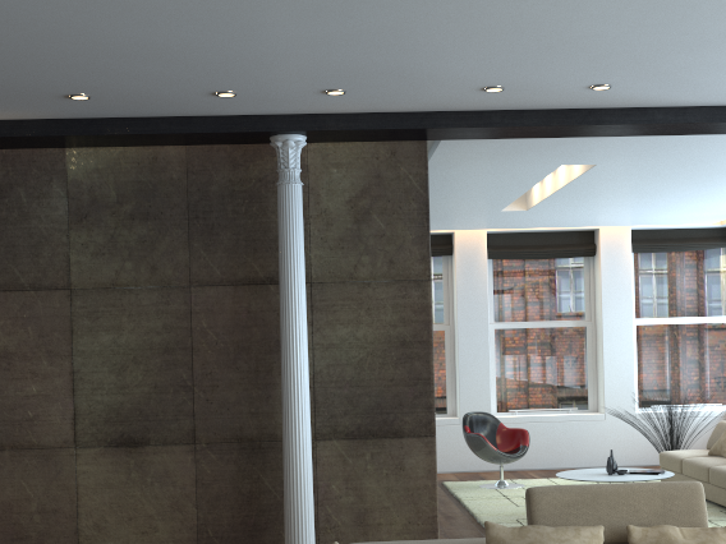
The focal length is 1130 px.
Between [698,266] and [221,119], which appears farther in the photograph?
[698,266]

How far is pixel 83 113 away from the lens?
6.69m

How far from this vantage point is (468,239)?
14.2 meters

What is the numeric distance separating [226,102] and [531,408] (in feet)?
28.9

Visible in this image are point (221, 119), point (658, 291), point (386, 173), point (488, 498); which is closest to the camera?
point (221, 119)

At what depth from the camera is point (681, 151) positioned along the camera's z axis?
863 cm

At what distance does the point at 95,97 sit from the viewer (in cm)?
631

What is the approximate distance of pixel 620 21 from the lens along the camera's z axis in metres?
5.12

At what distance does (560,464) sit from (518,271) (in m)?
2.51

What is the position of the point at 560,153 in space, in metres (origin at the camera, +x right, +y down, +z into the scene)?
(1.48, -0.88, 8.59)

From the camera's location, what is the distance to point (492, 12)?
4.93 metres

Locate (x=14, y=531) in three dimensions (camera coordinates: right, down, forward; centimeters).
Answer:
(-220, 164, 707)

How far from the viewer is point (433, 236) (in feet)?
47.3

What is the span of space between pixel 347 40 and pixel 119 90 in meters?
1.49

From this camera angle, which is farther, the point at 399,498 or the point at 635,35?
the point at 399,498

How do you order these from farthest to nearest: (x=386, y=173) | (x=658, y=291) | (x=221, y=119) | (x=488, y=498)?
(x=658, y=291) > (x=488, y=498) > (x=386, y=173) > (x=221, y=119)

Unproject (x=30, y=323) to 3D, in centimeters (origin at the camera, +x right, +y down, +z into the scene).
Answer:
(-210, 33, 716)

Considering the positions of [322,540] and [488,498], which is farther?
[488,498]

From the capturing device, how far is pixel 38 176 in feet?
23.7

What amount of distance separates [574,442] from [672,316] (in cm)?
213

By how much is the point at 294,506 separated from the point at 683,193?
5934 millimetres

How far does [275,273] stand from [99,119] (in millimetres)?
1428

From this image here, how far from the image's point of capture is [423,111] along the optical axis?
6924mm
